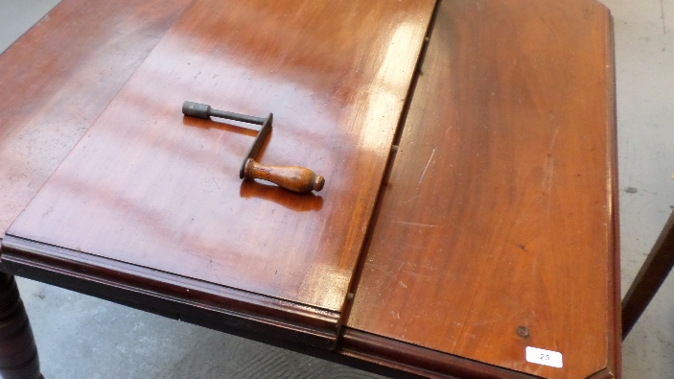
- How far does the camera sit from the wooden handle grip of crank?
- 1.28 m
- How far does the camera sit from the second turned table leg near (8, 340)?
- 1.56 m
- If you measured the wooden handle grip of crank with a tape, what would you get along its longest side?
- 0.11 m
- teleop here, will the wooden handle grip of crank fit between the pads at 0.07 m open? Reply YES or NO.
- YES
- How far does the wooden handle grip of crank near (286, 177) sit from the second turned table leg near (8, 340)?
- 0.61 m
